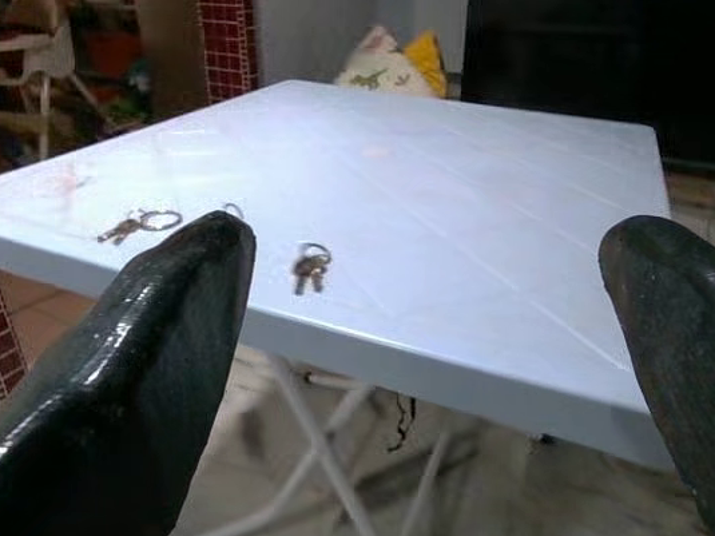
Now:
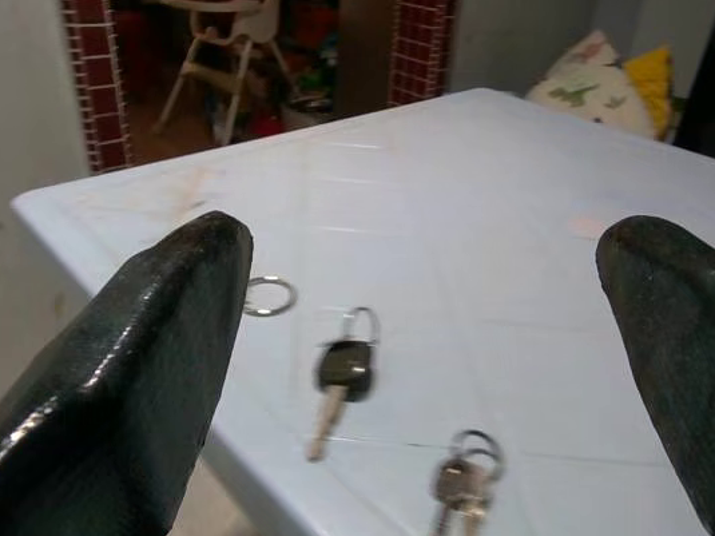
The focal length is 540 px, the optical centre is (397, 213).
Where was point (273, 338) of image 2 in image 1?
hidden
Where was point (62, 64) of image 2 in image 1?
out of view
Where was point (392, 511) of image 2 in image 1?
[276, 285]
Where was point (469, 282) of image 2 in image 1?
[302, 191]
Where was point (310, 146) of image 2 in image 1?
[157, 137]
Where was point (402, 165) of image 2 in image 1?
[237, 138]
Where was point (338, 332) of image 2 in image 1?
hidden
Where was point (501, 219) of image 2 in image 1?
[318, 157]
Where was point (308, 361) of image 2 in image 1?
hidden
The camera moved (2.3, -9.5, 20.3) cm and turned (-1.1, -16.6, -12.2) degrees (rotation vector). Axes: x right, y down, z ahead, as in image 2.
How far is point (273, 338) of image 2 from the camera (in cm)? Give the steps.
Match in image 1: hidden, so can't triangulate
Estimated depth ≈ 34.1 cm
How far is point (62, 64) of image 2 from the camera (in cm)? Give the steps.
Match in image 1: out of view, so can't triangulate
Estimated depth ≈ 87.2 cm
